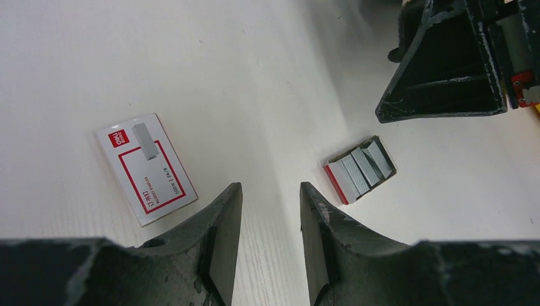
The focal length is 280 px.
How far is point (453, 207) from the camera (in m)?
0.290
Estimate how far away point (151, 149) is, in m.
0.183
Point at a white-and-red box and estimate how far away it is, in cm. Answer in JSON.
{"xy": [135, 145], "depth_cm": 18.1}
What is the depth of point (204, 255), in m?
0.070
